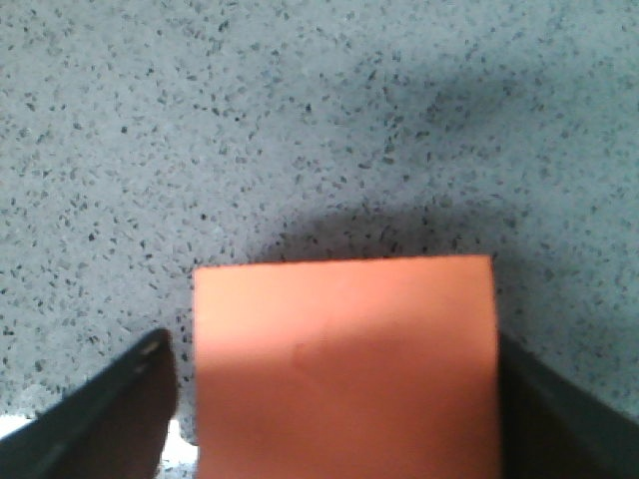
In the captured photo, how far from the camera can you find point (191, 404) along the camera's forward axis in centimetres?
15.2

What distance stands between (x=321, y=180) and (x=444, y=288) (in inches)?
2.91

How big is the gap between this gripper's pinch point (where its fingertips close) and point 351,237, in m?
0.053

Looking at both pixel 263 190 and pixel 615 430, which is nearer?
pixel 615 430

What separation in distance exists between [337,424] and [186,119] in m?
0.111

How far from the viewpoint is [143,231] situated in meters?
0.158

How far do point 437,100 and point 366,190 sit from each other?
0.129ft

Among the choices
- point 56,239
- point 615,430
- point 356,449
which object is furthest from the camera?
point 56,239

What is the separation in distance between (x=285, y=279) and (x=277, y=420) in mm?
26

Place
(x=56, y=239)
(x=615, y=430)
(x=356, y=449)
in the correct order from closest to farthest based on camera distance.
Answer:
(x=615, y=430), (x=356, y=449), (x=56, y=239)

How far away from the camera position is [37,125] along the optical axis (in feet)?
0.527

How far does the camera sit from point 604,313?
6.27 inches

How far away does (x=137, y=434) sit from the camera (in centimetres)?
9.2

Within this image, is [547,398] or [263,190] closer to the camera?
[547,398]

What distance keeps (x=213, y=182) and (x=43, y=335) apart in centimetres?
7.0

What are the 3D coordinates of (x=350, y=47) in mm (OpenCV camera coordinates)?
(12, -61, 168)

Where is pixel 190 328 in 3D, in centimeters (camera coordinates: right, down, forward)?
(-3.9, 3.2, 15.4)

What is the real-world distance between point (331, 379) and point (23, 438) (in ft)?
0.165

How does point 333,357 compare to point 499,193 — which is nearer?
point 333,357

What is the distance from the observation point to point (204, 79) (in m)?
0.165

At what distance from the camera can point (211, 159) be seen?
161 mm

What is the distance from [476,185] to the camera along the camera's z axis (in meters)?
0.163

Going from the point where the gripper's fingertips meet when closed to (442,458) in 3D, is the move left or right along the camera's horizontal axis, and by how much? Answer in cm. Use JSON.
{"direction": "right", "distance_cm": 2.1}

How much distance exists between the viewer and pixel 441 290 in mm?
97

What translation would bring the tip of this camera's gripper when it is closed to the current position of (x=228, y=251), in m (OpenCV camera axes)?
(-0.031, -0.024, 0.041)

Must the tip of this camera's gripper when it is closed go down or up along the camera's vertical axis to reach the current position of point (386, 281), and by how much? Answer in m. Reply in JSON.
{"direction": "up", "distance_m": 0.021}

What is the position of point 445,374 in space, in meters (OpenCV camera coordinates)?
(0.025, 0.028, 0.095)
